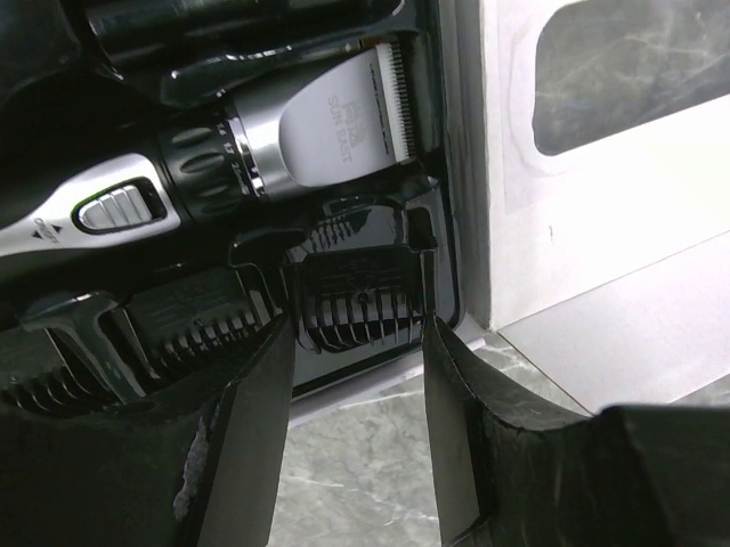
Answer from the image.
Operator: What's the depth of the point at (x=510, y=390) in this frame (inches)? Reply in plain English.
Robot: From the viewpoint of this photo, the point at (x=510, y=390) is 3 inches away.
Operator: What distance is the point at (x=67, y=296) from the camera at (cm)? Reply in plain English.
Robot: Looking through the camera, the point at (x=67, y=296) is about 13 centimetres away.
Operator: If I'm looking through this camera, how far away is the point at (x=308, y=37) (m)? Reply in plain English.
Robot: The z-distance from the camera to the point at (x=308, y=37) is 0.12 metres.
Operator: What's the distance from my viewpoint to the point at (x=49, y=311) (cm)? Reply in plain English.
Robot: The range from the camera to the point at (x=49, y=311) is 13 centimetres.
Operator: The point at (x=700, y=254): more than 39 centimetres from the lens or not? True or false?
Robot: False
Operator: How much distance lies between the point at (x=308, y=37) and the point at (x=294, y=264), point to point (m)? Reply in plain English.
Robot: The vector from the point at (x=308, y=37) to the point at (x=294, y=264) has a length of 0.06 metres.
